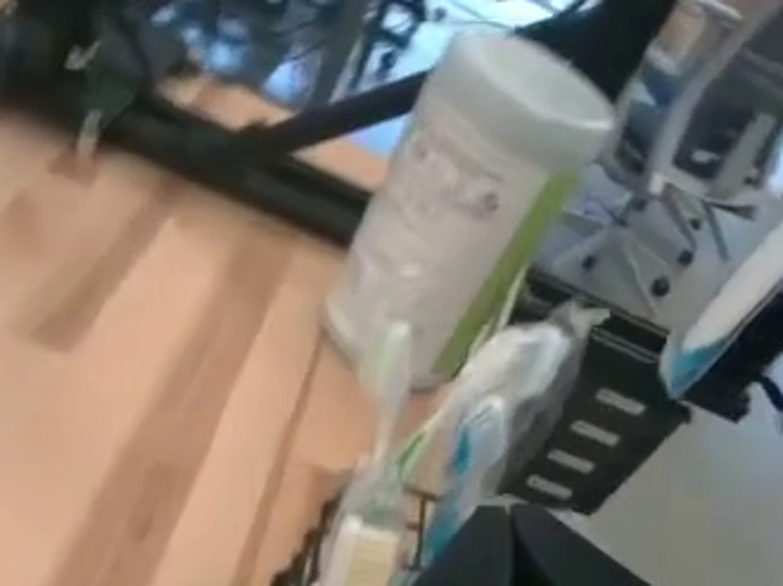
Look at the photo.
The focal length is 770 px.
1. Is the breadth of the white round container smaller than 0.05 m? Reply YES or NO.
NO
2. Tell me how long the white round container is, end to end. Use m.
Tip to tip, the white round container measures about 0.187 m.
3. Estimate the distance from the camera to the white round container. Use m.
In camera coordinates, the white round container has a depth of 0.408 m.
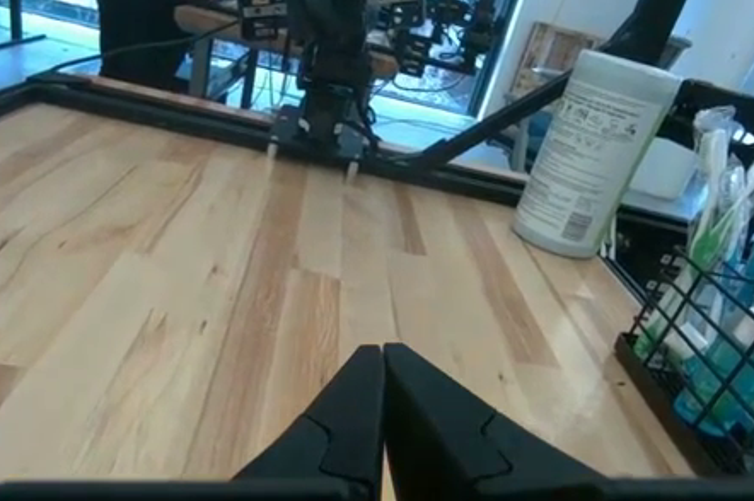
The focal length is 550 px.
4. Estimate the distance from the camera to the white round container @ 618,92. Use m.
In camera coordinates, the white round container @ 618,92 has a depth of 0.555 m.
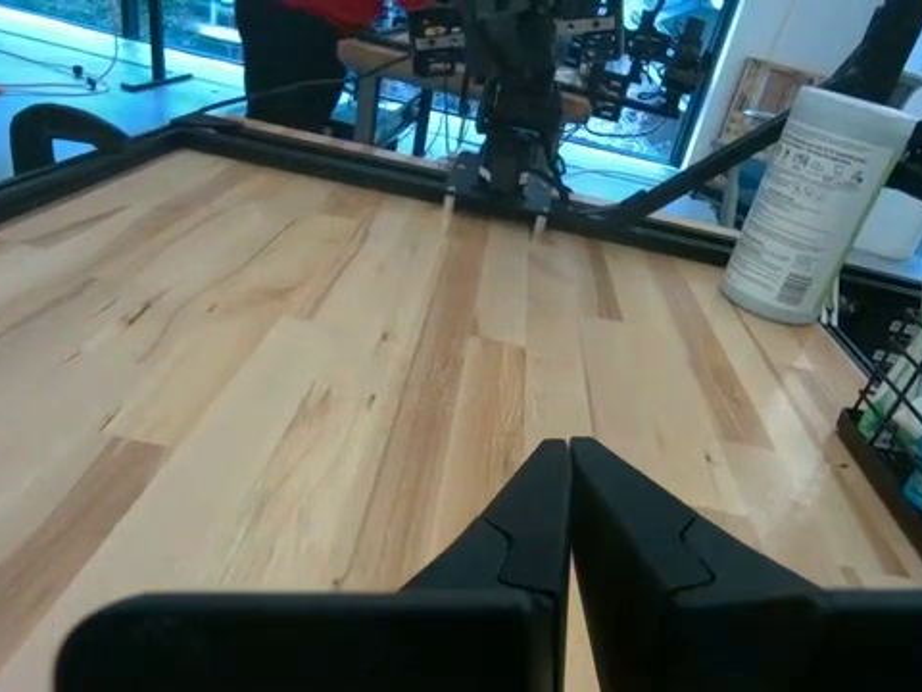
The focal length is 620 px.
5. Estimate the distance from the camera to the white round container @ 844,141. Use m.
In camera coordinates, the white round container @ 844,141 has a depth of 0.548 m.
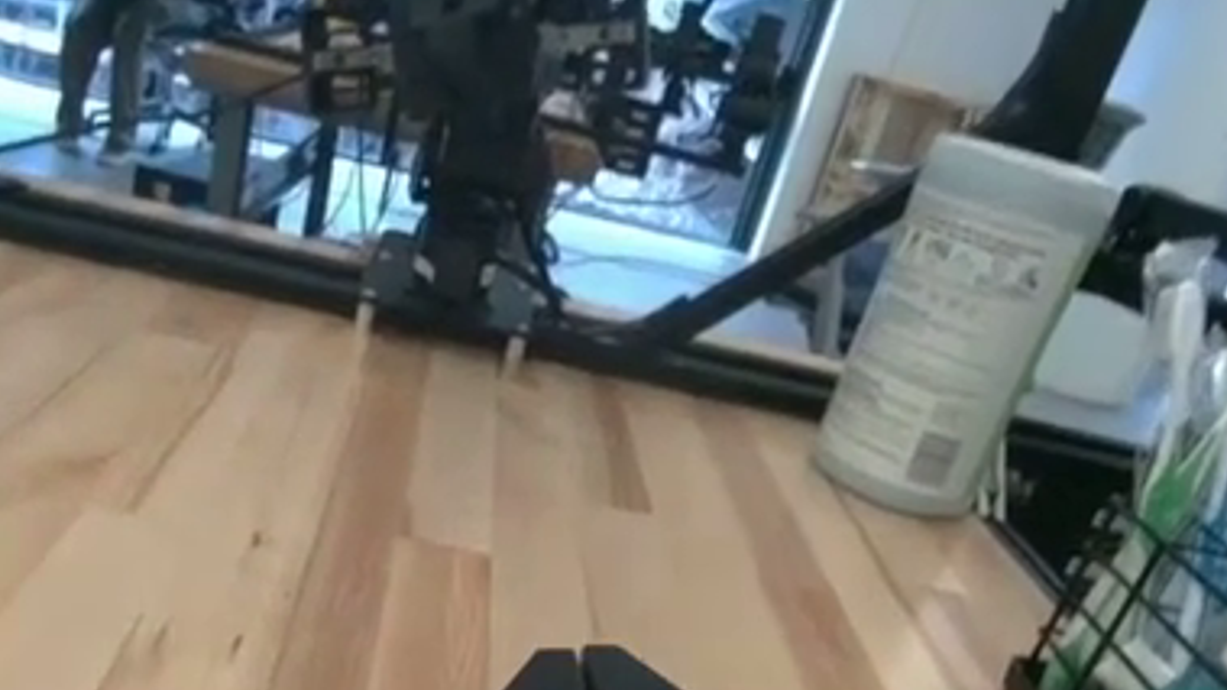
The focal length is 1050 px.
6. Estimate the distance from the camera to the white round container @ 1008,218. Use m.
In camera coordinates, the white round container @ 1008,218 has a depth of 0.570 m.
